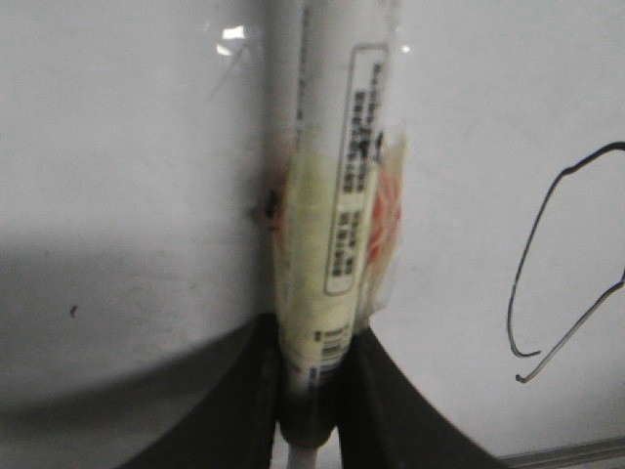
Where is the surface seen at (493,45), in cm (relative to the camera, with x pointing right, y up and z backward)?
(3.6, 3.4, -9.6)

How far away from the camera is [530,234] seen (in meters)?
0.120

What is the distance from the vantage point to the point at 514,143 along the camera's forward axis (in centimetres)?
10.7

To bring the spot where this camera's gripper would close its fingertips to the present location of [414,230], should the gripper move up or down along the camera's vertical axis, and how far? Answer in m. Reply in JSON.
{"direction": "up", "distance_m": 0.030}

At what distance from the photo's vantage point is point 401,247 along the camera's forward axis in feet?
0.369

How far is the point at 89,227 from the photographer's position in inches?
3.68

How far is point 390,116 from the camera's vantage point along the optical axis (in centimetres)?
9.7

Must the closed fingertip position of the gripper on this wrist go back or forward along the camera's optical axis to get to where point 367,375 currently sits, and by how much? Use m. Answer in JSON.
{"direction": "back", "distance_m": 0.030}

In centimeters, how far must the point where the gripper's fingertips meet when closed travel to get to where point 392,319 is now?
2.2

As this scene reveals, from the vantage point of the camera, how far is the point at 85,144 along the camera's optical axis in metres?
0.087

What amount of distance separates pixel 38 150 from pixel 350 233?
0.057m

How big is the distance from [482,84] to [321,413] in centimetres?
7.4

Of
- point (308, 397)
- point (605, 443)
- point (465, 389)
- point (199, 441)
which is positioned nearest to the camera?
point (199, 441)

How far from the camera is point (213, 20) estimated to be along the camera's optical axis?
0.081 meters

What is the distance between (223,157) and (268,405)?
0.045 meters

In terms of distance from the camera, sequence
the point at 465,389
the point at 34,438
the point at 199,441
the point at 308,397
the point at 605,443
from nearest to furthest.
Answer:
the point at 199,441 < the point at 308,397 < the point at 34,438 < the point at 465,389 < the point at 605,443

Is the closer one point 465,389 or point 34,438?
point 34,438

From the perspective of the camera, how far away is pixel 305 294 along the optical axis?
82 millimetres

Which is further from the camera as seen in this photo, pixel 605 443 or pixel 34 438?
pixel 605 443

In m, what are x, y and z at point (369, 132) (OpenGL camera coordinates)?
(0.008, 0.012, -0.071)

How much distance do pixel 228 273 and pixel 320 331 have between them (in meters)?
0.028

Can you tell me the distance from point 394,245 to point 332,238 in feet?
0.125

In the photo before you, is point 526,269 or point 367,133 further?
point 526,269

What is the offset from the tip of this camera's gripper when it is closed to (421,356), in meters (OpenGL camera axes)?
(0.029, -0.005, -0.013)

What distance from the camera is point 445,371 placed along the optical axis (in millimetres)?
134

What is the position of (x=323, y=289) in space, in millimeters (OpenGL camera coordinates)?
(2, -13, -81)

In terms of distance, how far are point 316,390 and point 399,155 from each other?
0.050 metres
